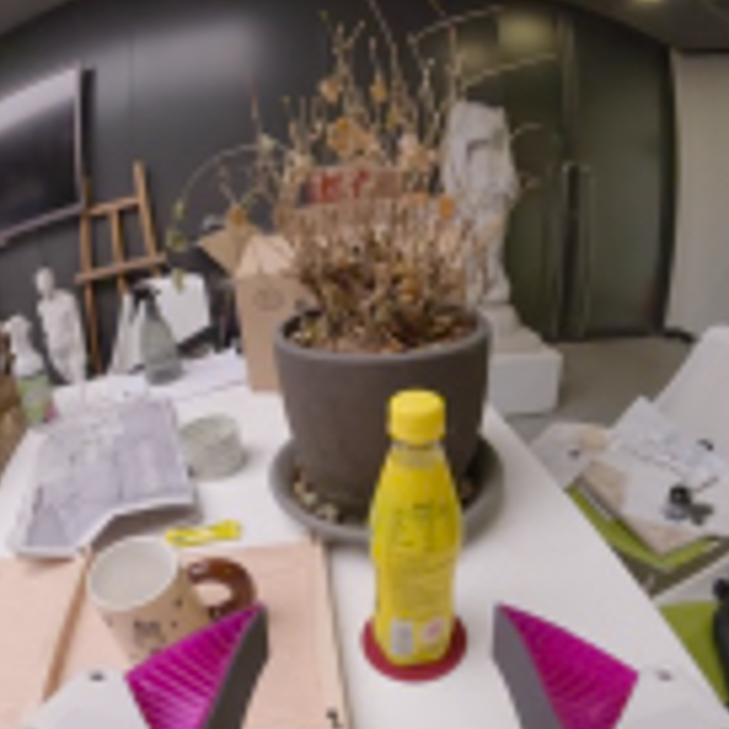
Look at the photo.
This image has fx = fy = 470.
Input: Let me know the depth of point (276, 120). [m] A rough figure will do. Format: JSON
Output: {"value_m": 2.22}
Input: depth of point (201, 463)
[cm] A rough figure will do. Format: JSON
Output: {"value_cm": 58}
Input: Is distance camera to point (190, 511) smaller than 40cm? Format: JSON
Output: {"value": false}
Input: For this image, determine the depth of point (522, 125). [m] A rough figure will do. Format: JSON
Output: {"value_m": 2.70}
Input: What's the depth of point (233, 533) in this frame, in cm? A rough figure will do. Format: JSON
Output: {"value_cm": 48}
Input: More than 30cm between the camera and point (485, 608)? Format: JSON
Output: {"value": true}
